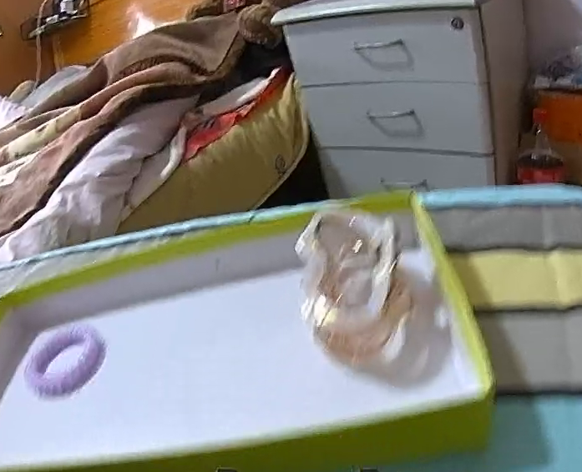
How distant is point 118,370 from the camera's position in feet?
0.848

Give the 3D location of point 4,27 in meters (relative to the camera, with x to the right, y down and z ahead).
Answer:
(-1.205, -0.979, 1.862)

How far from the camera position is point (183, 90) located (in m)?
0.990

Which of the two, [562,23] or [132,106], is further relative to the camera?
[562,23]

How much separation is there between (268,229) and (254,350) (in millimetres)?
77

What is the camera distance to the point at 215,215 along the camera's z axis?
3.074 ft

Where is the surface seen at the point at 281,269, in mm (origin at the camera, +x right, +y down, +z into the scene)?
(-5, 20, 300)

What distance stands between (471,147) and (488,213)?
655 millimetres

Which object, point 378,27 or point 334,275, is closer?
point 334,275

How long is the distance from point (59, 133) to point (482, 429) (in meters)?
1.168

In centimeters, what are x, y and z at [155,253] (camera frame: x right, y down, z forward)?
(-8.1, 0.9, 30.3)

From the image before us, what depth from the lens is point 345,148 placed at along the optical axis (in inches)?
41.87

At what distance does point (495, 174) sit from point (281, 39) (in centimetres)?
52.3

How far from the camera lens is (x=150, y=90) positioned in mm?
921

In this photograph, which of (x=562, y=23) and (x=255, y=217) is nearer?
(x=255, y=217)

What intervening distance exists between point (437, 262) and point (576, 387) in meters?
0.088

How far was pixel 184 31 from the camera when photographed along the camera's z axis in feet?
3.724

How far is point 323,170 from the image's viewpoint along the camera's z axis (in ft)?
3.700

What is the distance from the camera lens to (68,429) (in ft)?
0.752

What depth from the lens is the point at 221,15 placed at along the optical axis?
118.5 centimetres

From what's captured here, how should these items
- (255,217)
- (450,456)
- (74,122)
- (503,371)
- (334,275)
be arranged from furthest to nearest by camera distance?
(74,122), (255,217), (334,275), (503,371), (450,456)

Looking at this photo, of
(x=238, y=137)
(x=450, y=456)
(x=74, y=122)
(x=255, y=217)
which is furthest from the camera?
(x=74, y=122)
